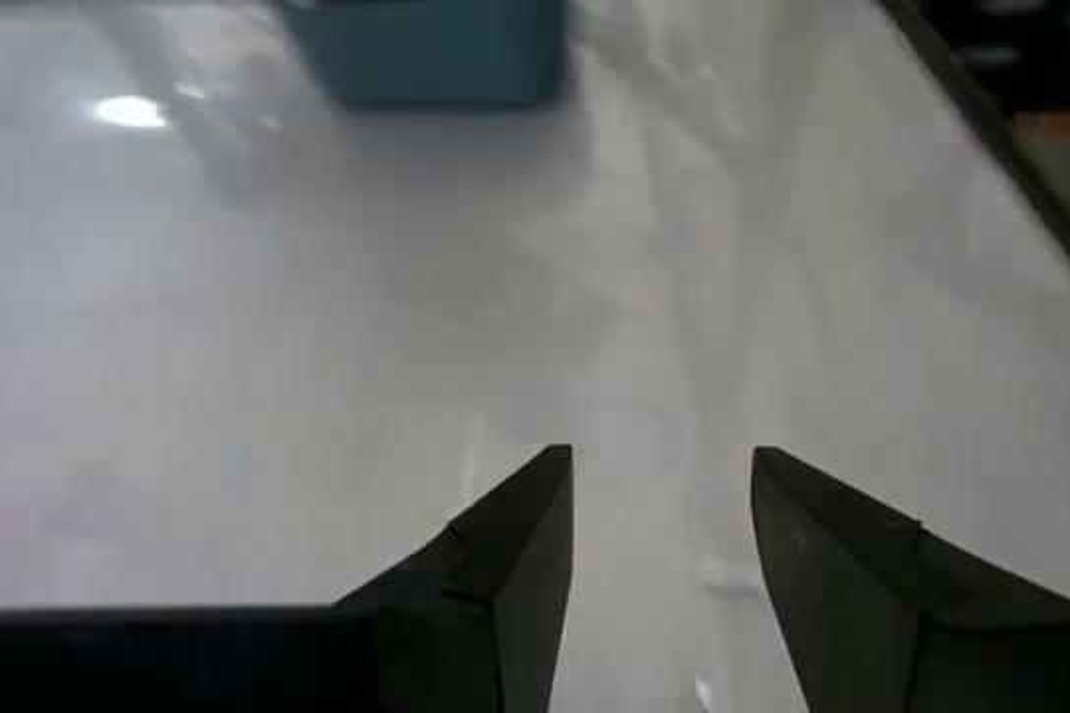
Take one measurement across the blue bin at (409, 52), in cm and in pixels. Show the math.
Actual size ~ 12.9 cm
Edge pixels: (302, 54), (565, 54)
Size in the image = 565 - 302 = 263 px
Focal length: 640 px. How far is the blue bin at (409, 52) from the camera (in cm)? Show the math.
Depth = focal length * actual size / size in the image = 640 * 12.9 / 263 = 31.4 cm
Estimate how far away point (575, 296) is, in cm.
25.9
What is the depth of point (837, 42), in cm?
36.7
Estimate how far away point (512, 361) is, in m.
0.241
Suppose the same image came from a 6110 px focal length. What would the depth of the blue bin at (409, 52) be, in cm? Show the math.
Depth = focal length * actual size / size in the image = 6110 * 12.9 / 263 = 299.7 cm
